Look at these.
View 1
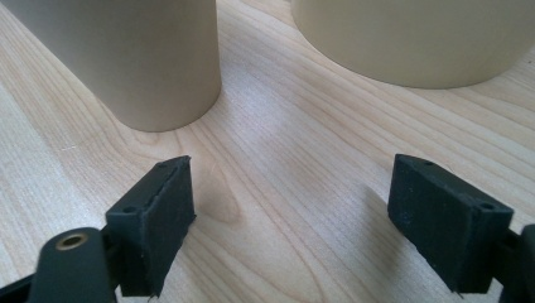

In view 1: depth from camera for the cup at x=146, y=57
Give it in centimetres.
8.4 cm
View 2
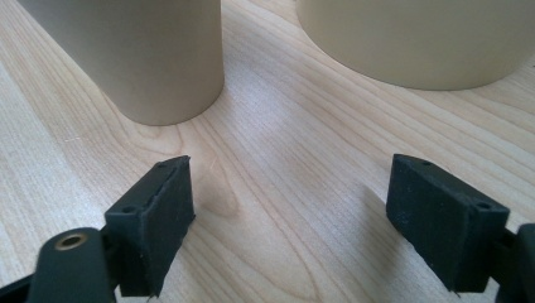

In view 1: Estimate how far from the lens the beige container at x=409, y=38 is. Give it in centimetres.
11.3 cm
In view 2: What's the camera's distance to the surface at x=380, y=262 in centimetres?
9.3 cm
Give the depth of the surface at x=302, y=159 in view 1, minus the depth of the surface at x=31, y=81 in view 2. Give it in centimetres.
-2.1 cm
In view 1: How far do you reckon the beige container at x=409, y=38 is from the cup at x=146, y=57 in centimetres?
10.2 cm
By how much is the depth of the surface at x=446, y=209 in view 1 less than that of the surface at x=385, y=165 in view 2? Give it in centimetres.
4.8 cm
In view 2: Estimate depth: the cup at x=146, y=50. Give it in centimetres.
8.5 cm
